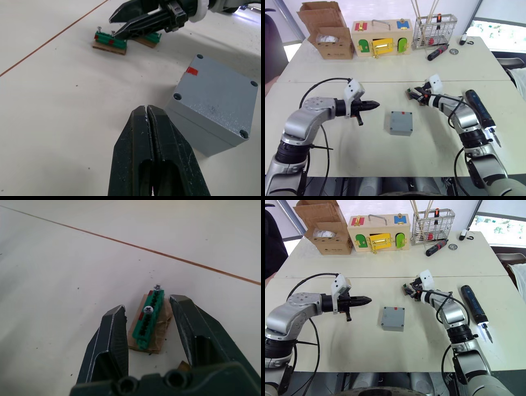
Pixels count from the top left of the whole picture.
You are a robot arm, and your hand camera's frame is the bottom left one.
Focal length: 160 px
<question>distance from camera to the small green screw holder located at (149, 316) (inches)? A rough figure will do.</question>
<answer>around 4 inches</answer>
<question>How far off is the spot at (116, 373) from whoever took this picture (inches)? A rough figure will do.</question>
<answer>around 3 inches</answer>
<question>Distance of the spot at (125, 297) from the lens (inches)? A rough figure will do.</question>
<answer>around 6 inches</answer>
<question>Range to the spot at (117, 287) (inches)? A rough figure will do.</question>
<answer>around 6 inches</answer>
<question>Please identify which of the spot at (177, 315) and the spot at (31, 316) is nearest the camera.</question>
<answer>the spot at (177, 315)</answer>
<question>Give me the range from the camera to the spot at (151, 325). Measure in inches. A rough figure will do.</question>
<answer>around 4 inches</answer>
